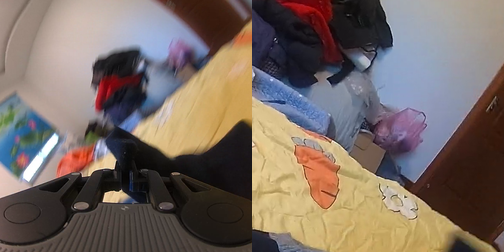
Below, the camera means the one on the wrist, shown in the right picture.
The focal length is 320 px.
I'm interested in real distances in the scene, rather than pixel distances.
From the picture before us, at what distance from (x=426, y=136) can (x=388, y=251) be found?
1.95m

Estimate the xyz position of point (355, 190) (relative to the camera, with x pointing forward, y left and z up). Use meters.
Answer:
(0.563, 0.040, -0.115)

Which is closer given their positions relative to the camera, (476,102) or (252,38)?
(252,38)

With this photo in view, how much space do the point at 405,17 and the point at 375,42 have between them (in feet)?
1.11

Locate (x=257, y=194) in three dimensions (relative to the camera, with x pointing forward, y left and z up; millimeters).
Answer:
(384, 154, -86)

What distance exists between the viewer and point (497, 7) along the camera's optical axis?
217.0 cm

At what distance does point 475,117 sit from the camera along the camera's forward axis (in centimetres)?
231.4

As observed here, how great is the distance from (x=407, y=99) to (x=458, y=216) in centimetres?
102.0

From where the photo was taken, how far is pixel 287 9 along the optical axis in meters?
1.47

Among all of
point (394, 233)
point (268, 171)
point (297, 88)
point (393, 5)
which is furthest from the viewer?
point (393, 5)

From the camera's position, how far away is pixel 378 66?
2.28 m

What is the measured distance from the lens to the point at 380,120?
2088mm

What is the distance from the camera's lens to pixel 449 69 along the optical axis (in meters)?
2.28

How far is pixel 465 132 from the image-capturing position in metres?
2.34

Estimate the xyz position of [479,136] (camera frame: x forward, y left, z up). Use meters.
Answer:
(2.344, -0.768, -0.056)

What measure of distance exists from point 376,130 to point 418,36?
2.513ft

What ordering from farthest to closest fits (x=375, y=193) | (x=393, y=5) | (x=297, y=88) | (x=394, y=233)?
(x=393, y=5)
(x=297, y=88)
(x=375, y=193)
(x=394, y=233)

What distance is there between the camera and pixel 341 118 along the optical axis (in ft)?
5.87

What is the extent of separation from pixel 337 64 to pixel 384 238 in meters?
1.46

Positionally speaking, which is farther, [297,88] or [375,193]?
[297,88]

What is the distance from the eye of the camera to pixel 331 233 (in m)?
0.42

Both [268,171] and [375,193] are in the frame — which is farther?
[375,193]

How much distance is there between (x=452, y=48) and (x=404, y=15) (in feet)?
1.34
